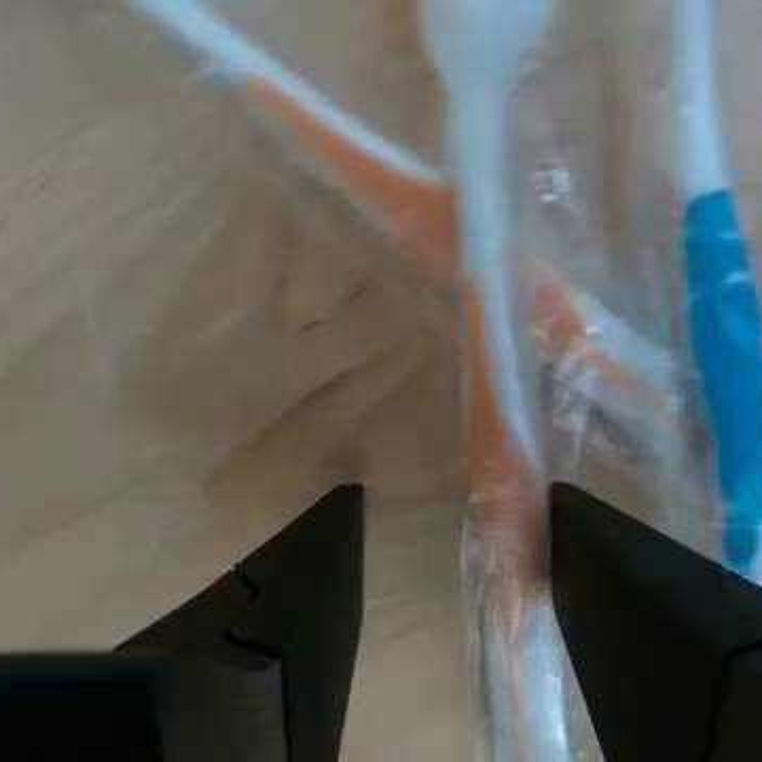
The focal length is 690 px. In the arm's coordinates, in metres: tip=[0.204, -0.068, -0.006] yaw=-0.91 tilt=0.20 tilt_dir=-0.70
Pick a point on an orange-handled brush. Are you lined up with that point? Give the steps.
Orange-handled brush: at (500, 454)
Going straight down, the gripper lands at: (435, 479)
Gap right in the image ≈ 0.010 m
Gap up in the image ≈ 0.006 m
Image right, in the arm's axes = (cos(yaw), sin(yaw)) = (cos(-0.91), sin(-0.91)) = (0.614, -0.790)
Image up, in the arm's axes = (-sin(yaw), cos(yaw)) = (0.790, 0.614)
Move = gap right × image right + gap up × image up = 0.010 × (0.614, -0.790) + 0.006 × (0.790, 0.614) = (0.011, -0.004) m
New position = tip + move = (0.204, -0.068) + (0.011, -0.004) = (0.215, -0.072) m
Length of the move = √(0.011² + (-0.004)²) = 0.012 m
Lined up (within 0.02 m)? 0.012 < 0.02, so yes
